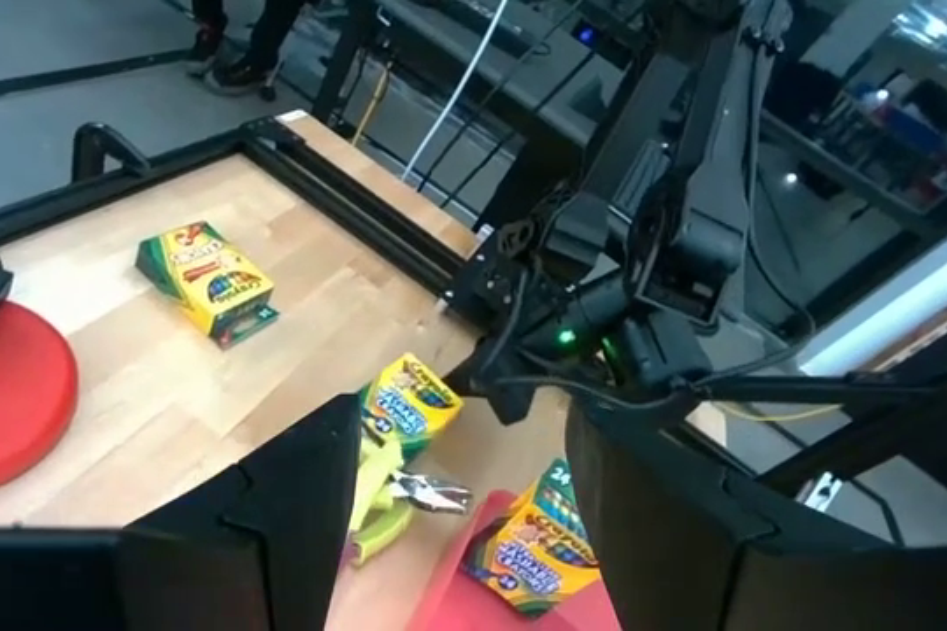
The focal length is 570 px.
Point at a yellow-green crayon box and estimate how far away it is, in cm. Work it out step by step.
Position in the image: (530, 554)
Endpoints: (509, 509), (583, 588)
Span in pixels = √((583 - 509)² + (588 - 509)²) = 108 px
Physical span ≈ 7.7 cm
Distance = focal length · physical span / span in pixels = 570 · 7.7 / 108 = 40.6 cm
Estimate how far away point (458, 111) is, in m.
0.957
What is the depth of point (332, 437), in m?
0.085
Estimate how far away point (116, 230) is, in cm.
52.1
